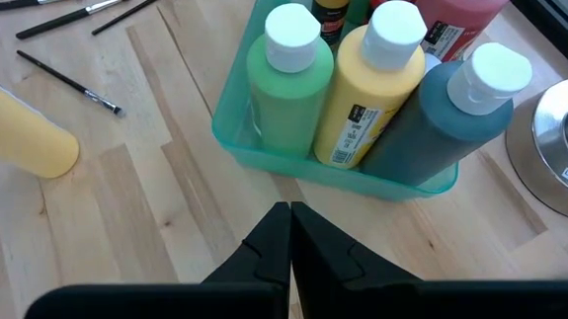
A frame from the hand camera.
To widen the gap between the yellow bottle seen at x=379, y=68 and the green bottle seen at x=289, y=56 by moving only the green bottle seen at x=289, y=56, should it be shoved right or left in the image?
left

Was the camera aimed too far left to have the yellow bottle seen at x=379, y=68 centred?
yes

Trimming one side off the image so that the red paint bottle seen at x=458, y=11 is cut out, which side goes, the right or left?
right

